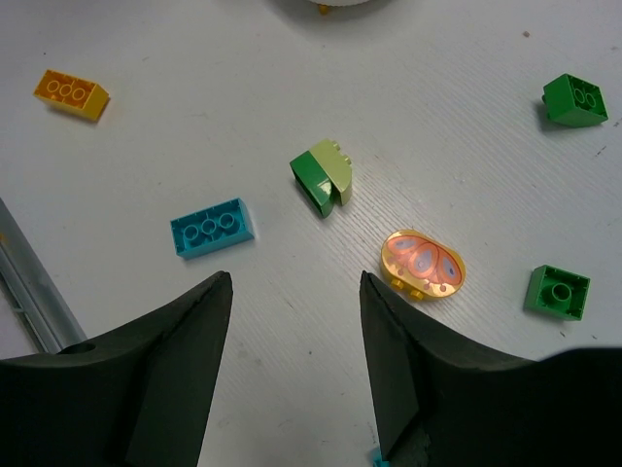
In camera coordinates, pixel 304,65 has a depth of 37 centimeters.
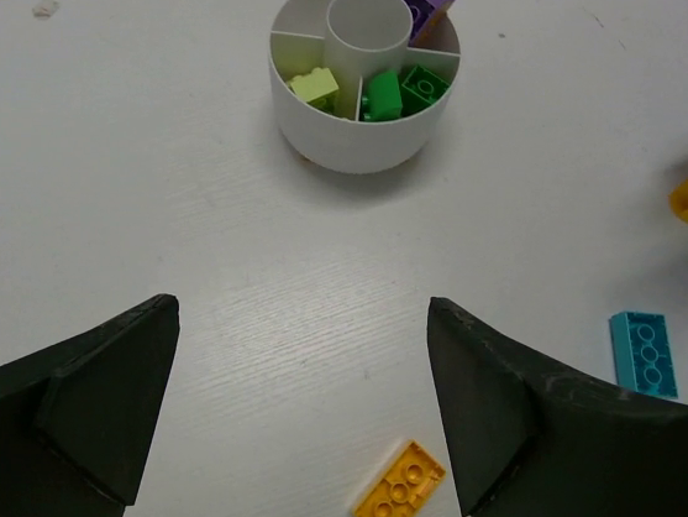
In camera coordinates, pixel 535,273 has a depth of 42 centimeters.
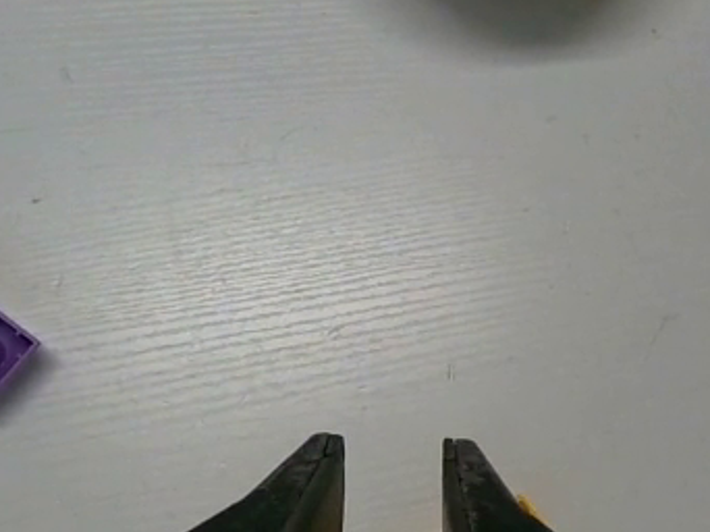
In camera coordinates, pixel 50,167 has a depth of 33 centimeters.
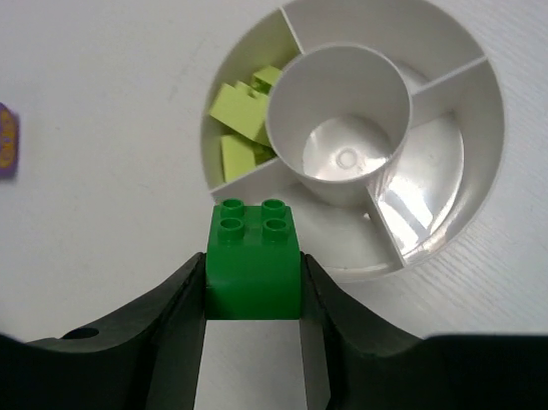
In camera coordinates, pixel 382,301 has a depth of 27 centimeters.
